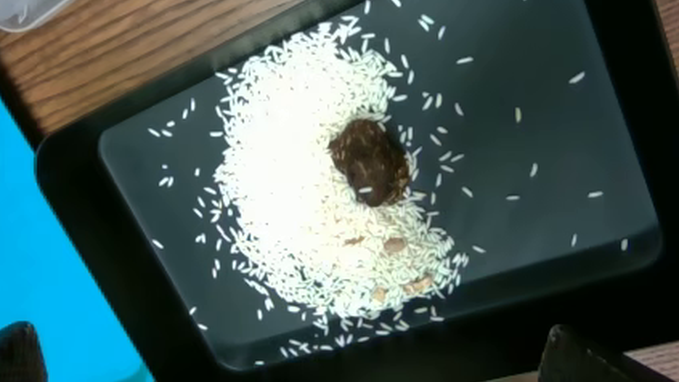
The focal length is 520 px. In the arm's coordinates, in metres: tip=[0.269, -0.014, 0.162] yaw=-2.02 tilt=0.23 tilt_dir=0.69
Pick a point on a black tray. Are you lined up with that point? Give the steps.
Black tray: at (612, 291)
Going straight down, the gripper lands at: (362, 128)
Error right in the picture ≈ 0.121 m
Error up in the picture ≈ -0.073 m
Picture right, in the arm's axes = (cos(yaw), sin(yaw)) = (cos(-2.02), sin(-2.02)) = (-0.434, -0.901)
Picture up, in the arm's axes = (-sin(yaw), cos(yaw)) = (0.901, -0.434)
Move = error right × picture right + error up × picture up = 0.121 × (-0.434, -0.901) + (-0.073) × (0.901, -0.434) = (-0.118, -0.077) m
New position = tip + move = (0.269, -0.014) + (-0.118, -0.077) = (0.151, -0.091) m
Length of the move = √((-0.118)² + (-0.077)²) = 0.141 m
Lined up (within 0.02 m)? 0.141 ≥ 0.02, so no
